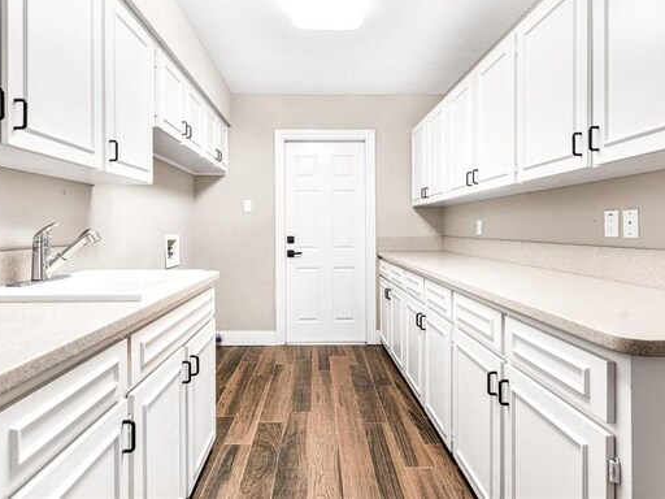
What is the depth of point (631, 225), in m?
1.624
